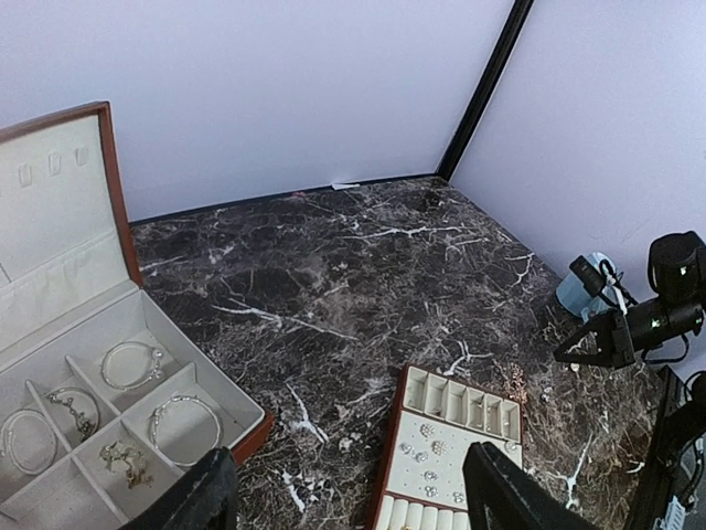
The spot at pixel (546, 94) is at a depth of 69 centimetres.
The spot at pixel (265, 388) is at a depth of 35 centimetres.
The spot at pixel (439, 369) is at a depth of 44 centimetres.
The spot at pixel (398, 128) is at a depth of 73 centimetres.
The spot at pixel (416, 424) is at a depth of 34 centimetres.
The spot at pixel (448, 377) is at a depth of 43 centimetres.
